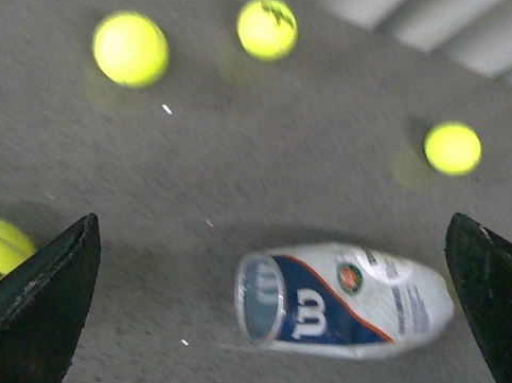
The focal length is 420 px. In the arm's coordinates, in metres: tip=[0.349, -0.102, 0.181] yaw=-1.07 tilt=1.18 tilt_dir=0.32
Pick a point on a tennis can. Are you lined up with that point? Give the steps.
Tennis can: pixel (345, 299)
Where the gripper would land if lowered straight down: (78, 368)
Gap right in the image ≈ 0.185 m
Gap up in the image ≈ 0.053 m
Image right, in the arm's axes = (cos(yaw), sin(yaw)) = (cos(-1.07), sin(-1.07)) = (0.480, -0.877)
Image up, in the arm's axes = (-sin(yaw), cos(yaw)) = (0.877, 0.480)
Move = gap right · image right + gap up · image up = 0.185 · (0.480, -0.877) + 0.053 · (0.877, 0.480) = (0.135, -0.137) m
Goal = tip + move = (0.349, -0.102) + (0.135, -0.137) = (0.484, -0.239) m
Length of the move = √(0.135² + (-0.137)²) = 0.192 m
Lined up (within 0.02 m)? 0.192 ≥ 0.02, so no
